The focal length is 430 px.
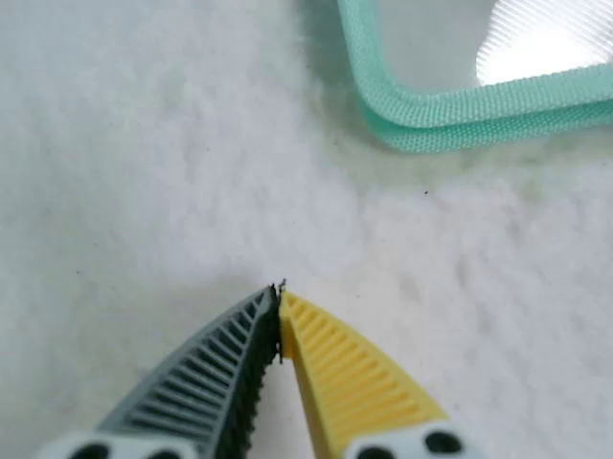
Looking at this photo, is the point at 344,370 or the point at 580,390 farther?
the point at 580,390

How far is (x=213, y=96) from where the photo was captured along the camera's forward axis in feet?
0.53

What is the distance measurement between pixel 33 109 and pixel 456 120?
0.16m

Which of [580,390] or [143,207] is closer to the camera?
[580,390]

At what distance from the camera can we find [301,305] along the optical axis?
0.12 m

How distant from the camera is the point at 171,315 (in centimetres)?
14.8

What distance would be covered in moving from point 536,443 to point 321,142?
118 mm

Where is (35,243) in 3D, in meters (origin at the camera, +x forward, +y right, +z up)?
(0.160, -0.100, -0.005)

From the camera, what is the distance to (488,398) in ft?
0.45

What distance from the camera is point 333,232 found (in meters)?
0.15

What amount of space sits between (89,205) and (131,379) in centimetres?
6.4

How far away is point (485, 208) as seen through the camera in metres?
0.15

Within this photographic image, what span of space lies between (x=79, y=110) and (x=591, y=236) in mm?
187

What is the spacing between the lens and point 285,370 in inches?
5.71

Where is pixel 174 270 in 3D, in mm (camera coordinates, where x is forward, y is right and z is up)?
(150, -46, -14)

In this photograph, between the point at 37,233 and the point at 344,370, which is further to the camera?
the point at 37,233

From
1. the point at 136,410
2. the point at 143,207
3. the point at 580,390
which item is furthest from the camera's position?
the point at 143,207

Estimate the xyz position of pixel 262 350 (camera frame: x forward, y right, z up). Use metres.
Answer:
(0.110, -0.011, -0.031)

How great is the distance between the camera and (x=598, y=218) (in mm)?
138

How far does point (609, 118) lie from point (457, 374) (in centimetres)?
10.1

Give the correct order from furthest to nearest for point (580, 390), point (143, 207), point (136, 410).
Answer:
point (143, 207), point (580, 390), point (136, 410)

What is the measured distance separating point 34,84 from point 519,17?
0.19 m

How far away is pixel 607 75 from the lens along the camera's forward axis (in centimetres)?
14.6
